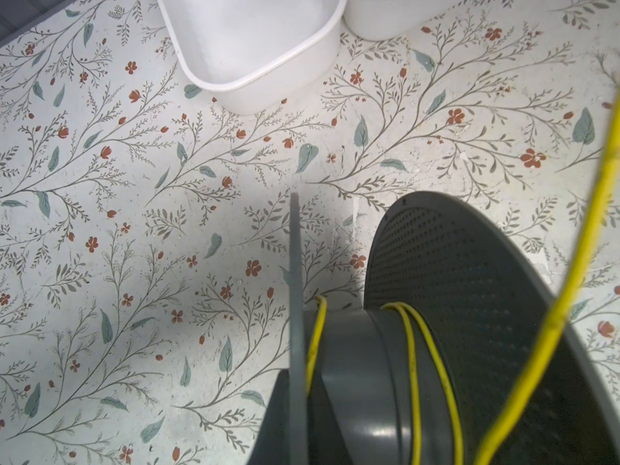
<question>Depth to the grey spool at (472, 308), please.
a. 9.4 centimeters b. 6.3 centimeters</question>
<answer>a</answer>
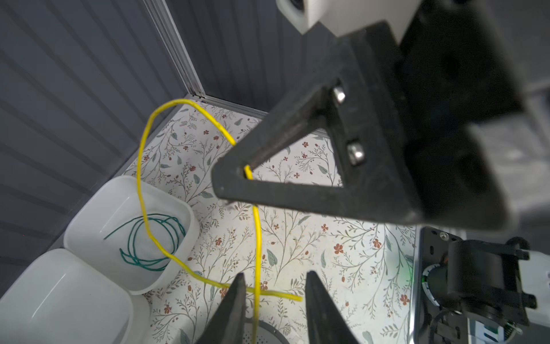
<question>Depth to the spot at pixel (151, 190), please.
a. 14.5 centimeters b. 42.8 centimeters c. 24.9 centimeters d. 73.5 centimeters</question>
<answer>b</answer>
